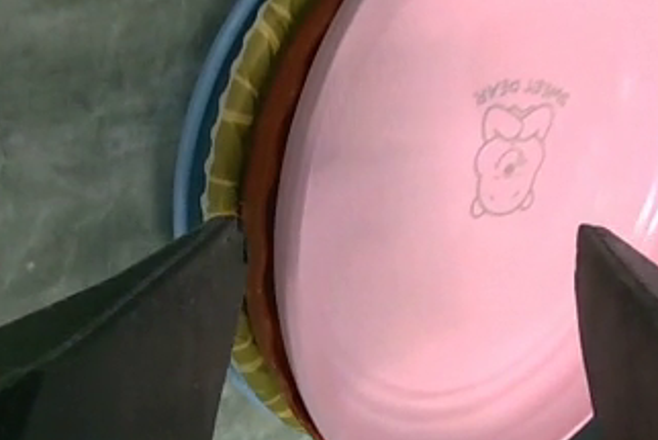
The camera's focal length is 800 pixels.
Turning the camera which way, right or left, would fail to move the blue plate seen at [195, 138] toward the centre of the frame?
right

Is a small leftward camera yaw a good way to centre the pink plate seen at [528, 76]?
no

